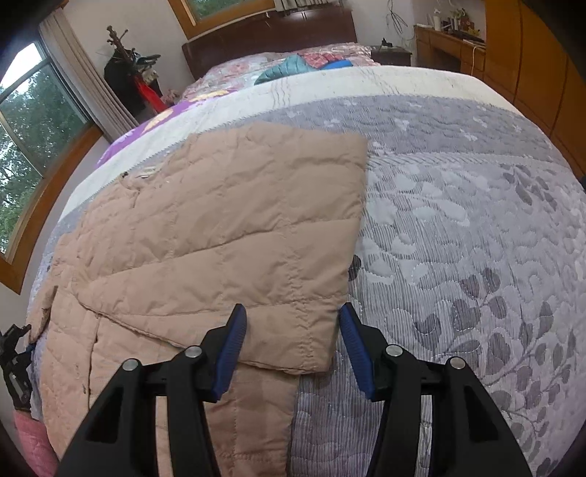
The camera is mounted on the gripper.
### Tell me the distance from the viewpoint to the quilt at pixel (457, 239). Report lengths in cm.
Roughly 13.3 cm

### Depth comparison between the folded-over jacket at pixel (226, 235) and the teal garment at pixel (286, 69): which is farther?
The teal garment

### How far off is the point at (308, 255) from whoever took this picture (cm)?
Roughly 13.8 cm

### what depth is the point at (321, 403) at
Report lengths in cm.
Roughly 10.9 cm

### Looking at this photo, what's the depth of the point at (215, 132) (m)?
Roughly 0.270 m

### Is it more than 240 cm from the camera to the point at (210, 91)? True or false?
False

